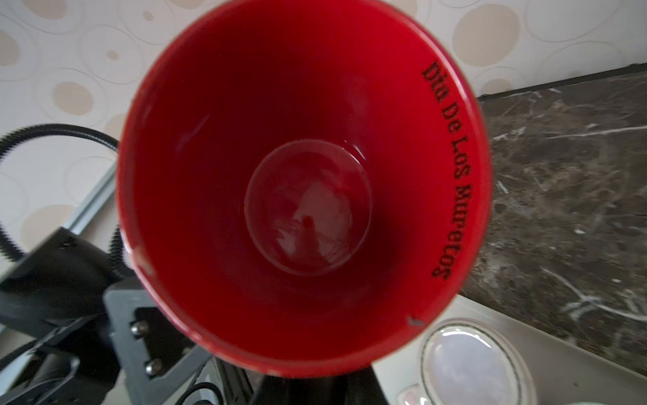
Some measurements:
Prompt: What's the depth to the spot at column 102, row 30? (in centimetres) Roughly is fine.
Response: It's roughly 47 centimetres from the lens.

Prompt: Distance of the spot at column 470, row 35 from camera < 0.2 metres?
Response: no

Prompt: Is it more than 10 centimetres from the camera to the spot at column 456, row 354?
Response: yes

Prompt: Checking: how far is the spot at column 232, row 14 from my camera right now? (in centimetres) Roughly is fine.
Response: Roughly 6 centimetres from the viewpoint.

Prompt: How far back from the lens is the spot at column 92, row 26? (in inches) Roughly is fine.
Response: Estimated at 18 inches.

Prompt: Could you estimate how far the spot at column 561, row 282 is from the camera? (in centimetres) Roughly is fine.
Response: Maybe 27 centimetres.

